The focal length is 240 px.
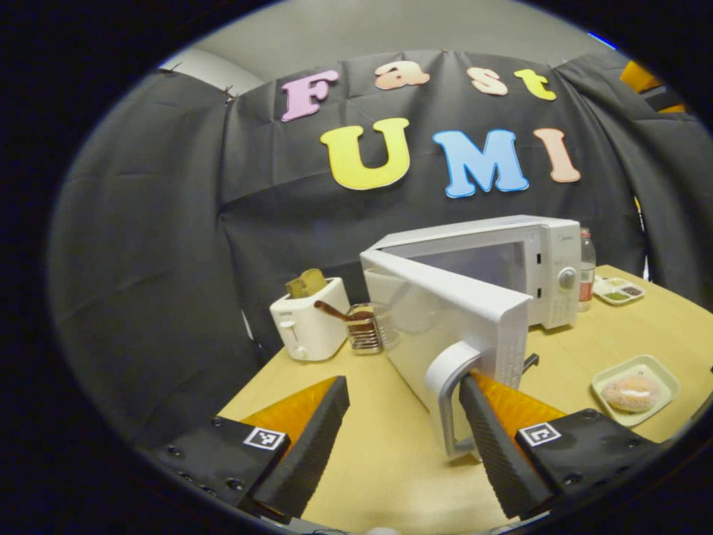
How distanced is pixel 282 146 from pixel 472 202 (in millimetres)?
863

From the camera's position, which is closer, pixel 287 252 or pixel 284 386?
pixel 284 386

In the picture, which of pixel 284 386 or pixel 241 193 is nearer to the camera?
pixel 284 386

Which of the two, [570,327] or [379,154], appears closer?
[570,327]

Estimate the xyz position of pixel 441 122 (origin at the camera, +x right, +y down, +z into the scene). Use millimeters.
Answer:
(328, -710, 794)

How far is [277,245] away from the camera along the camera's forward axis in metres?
0.928

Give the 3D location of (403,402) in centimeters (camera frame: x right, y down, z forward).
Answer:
(7.4, 27.8, 36.1)

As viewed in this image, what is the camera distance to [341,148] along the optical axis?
870mm

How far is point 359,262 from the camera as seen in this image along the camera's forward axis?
912 millimetres

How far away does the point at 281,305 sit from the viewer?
22.44 inches

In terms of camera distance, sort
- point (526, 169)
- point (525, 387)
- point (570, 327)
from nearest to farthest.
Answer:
point (525, 387) → point (570, 327) → point (526, 169)

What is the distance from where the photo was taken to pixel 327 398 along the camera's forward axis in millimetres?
111

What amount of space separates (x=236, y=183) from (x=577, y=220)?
154.2 centimetres

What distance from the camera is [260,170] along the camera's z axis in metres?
0.905

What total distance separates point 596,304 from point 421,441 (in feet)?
2.065

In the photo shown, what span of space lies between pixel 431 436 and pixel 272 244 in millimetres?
896

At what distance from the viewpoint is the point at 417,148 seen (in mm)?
830

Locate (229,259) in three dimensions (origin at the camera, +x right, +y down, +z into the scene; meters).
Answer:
(-0.545, -0.039, 0.908)

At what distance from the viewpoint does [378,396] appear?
1.302 ft

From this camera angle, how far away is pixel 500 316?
0.350 ft

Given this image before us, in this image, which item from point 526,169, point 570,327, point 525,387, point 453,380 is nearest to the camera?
point 453,380

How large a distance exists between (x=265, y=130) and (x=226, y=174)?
0.969 feet

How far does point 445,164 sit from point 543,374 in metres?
0.877
